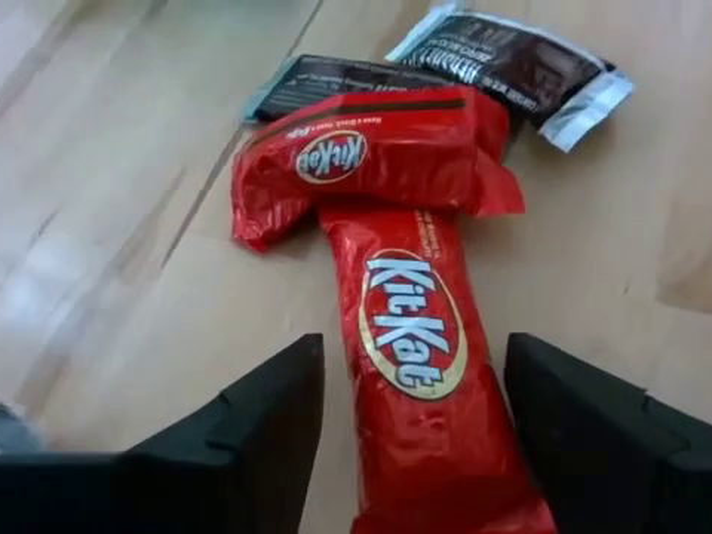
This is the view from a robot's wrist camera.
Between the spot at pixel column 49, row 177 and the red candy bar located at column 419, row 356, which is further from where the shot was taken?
the spot at pixel column 49, row 177
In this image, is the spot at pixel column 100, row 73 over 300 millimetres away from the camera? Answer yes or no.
no
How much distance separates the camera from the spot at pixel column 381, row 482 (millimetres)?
~86 millimetres
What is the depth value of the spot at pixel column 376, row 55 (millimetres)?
~162 millimetres
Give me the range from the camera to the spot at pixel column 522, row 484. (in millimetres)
~84 millimetres
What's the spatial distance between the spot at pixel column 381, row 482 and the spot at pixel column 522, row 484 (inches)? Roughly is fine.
~1 inch
